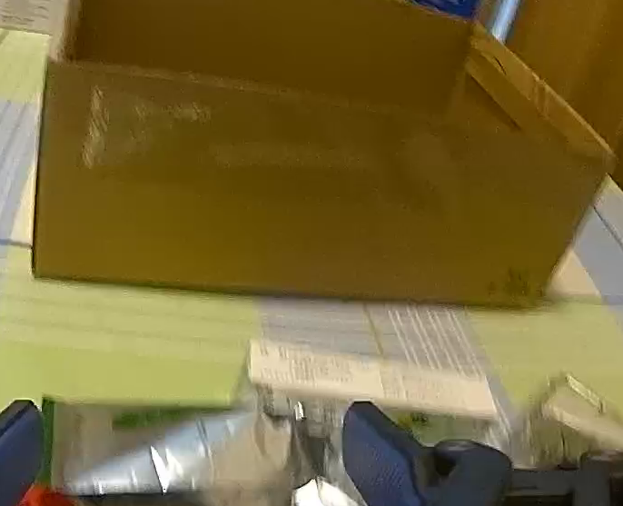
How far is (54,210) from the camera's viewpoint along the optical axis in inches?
12.53

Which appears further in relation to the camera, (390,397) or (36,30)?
(36,30)

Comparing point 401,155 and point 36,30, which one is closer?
point 401,155

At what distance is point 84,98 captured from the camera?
0.284 meters

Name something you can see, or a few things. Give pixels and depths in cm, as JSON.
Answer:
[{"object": "long white carton", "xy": [369, 376], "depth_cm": 30.7}, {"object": "crumpled silver foil pouch", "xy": [210, 471], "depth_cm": 23.6}]

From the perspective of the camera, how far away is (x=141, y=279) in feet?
1.181

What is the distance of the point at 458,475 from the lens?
3.67 inches

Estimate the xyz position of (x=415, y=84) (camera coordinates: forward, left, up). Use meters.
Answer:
(0.558, -0.090, 0.141)

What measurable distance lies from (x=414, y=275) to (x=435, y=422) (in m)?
0.118

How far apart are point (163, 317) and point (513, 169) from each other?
210 millimetres

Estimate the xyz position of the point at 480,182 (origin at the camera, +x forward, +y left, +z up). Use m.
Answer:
(0.369, -0.095, 0.039)

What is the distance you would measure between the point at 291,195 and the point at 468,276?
0.458 feet

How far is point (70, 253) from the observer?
13.30 inches

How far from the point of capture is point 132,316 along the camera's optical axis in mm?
346

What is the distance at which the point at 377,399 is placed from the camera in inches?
11.70

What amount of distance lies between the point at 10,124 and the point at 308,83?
23.5cm

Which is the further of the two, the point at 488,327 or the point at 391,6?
the point at 391,6

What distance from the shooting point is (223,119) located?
307 mm
